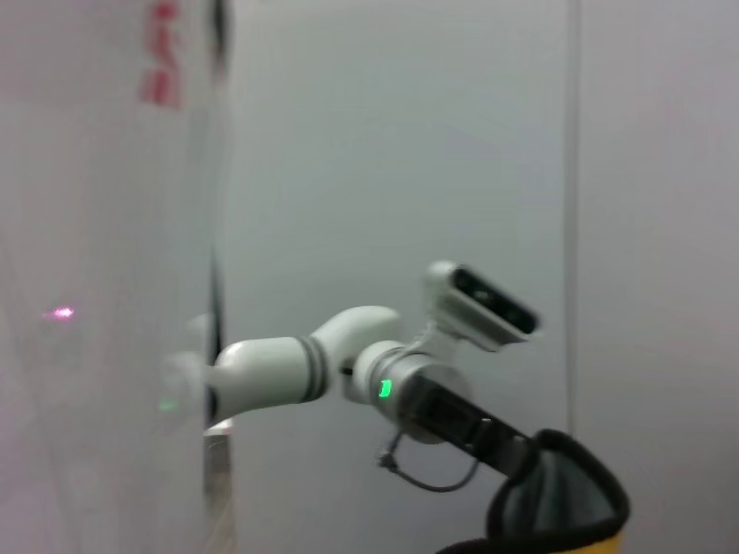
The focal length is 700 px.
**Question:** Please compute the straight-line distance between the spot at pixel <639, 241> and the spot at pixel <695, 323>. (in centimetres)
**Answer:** 10.9 cm

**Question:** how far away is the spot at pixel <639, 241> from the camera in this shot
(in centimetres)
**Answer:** 75.9 cm

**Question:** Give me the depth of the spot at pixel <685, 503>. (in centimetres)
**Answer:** 78.1 cm

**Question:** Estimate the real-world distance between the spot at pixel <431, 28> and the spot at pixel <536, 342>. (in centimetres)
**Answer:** 35.6 cm

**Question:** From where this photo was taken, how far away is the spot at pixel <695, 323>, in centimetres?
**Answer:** 76.5 cm

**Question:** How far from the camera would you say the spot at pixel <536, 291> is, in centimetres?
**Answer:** 76.4 cm

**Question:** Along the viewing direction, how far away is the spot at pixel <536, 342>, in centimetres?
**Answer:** 76.7 cm

